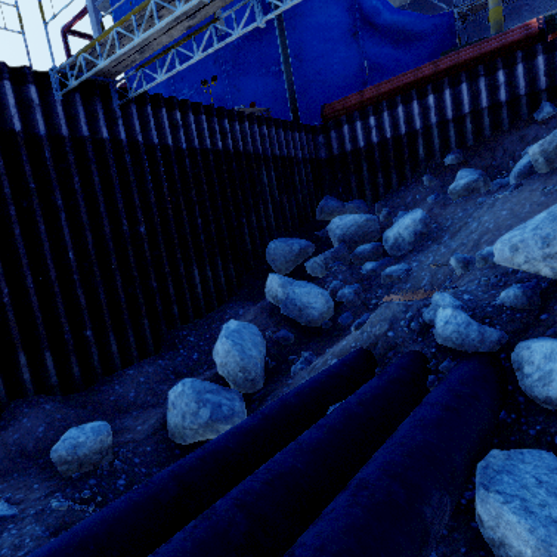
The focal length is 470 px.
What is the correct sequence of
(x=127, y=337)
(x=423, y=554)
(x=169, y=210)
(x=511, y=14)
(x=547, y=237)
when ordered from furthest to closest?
(x=511, y=14)
(x=169, y=210)
(x=127, y=337)
(x=547, y=237)
(x=423, y=554)

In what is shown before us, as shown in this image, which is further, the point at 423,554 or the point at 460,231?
the point at 460,231

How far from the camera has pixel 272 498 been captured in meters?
3.26

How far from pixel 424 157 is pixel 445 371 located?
1235 cm

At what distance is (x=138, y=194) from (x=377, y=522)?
9.83 meters

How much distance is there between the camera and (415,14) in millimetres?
21937

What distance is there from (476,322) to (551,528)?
10.2 feet

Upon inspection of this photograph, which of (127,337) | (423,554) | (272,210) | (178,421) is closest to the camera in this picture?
(423,554)

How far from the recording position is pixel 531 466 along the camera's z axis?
4.17 m

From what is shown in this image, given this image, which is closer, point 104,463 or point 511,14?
point 104,463

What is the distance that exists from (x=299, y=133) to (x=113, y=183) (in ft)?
29.8

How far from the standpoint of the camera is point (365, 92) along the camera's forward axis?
17.9 m

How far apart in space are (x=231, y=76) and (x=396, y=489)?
27925 millimetres

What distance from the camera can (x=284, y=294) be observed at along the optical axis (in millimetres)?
11038

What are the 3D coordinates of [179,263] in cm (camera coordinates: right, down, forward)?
(-253, -33, 1175)

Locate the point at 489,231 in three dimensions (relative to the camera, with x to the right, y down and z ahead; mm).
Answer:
(4178, -884, 10124)

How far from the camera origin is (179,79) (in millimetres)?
29766

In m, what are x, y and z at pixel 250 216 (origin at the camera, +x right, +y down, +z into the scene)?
(-0.93, -1.82, 14.60)

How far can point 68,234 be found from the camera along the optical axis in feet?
30.4

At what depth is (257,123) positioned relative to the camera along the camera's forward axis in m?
15.7

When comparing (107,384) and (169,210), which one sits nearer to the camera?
(107,384)

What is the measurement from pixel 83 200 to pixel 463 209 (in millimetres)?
9252

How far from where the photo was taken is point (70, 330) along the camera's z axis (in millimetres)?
9022
